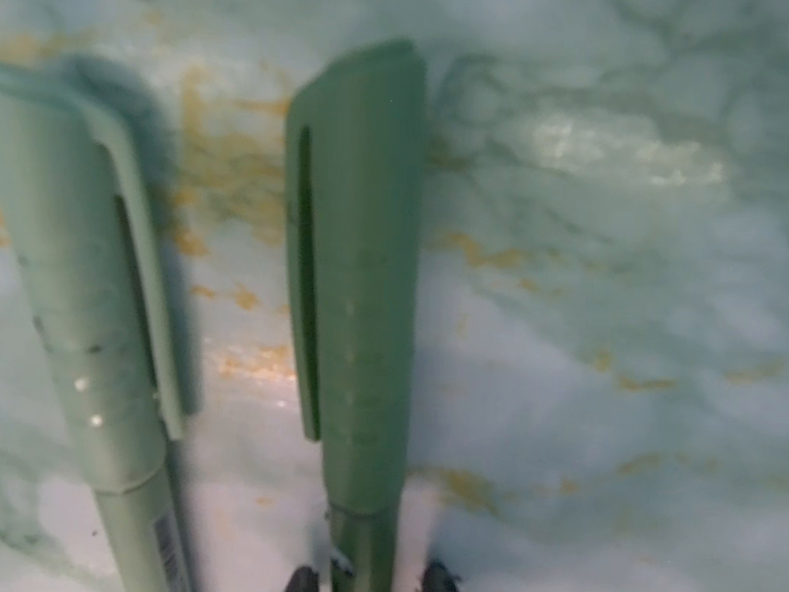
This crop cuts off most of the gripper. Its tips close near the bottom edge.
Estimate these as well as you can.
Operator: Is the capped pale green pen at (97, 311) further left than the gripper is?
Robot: Yes.
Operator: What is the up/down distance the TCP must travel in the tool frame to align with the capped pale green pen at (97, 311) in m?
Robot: Up 0.058 m.
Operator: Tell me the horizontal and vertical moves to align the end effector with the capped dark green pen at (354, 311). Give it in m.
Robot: Left 0.001 m / up 0.061 m.
